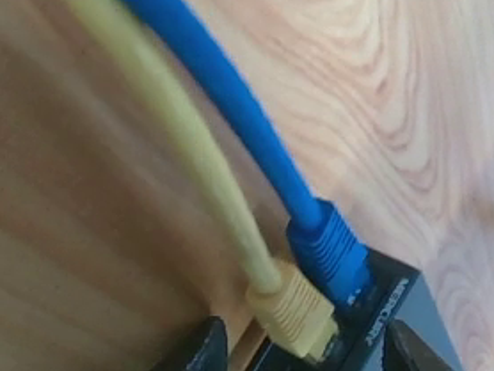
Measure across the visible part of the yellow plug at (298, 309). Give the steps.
Real size: about 1.3 cm
Endpoints: (270, 336), (318, 291)
Size in the image = sqrt((318 - 270)^2 + (336 - 291)^2) = 66 px
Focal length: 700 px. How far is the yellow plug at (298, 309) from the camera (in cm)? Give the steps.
Depth = focal length * real size / size in the image = 700 * 1.3 / 66 = 13.8 cm
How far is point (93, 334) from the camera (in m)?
0.12
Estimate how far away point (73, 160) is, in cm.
10.3
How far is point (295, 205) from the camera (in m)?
0.13
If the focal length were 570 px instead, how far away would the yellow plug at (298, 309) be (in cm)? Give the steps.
Depth = focal length * real size / size in the image = 570 * 1.3 / 66 = 11.2 cm
